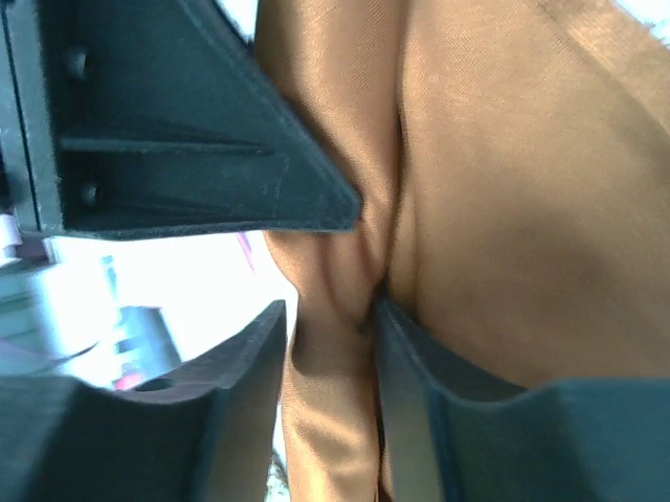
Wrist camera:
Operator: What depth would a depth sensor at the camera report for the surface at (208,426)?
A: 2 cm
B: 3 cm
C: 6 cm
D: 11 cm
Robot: C
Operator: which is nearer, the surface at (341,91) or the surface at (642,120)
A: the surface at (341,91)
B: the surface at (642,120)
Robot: B
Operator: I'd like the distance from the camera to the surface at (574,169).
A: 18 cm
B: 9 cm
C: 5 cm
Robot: B
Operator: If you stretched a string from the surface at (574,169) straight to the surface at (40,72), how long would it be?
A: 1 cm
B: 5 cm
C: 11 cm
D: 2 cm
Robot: C
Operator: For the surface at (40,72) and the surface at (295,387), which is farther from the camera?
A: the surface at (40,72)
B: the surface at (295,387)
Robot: B
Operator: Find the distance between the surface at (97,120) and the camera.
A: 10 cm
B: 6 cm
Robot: A
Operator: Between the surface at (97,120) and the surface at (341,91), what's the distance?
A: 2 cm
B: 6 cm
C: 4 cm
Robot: B
